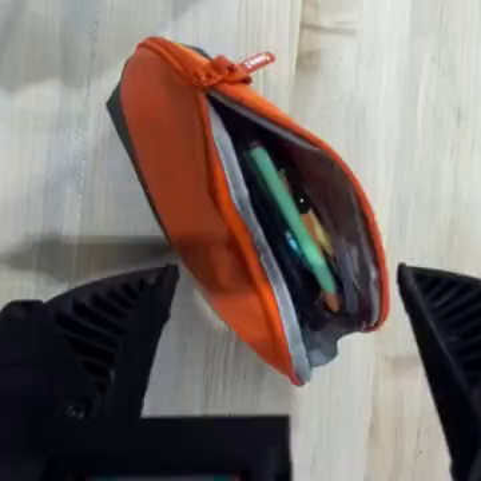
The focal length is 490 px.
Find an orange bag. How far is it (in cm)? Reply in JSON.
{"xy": [185, 100], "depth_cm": 25.8}
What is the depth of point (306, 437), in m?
0.377
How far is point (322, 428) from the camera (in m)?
0.382
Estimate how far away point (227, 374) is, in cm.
35.7
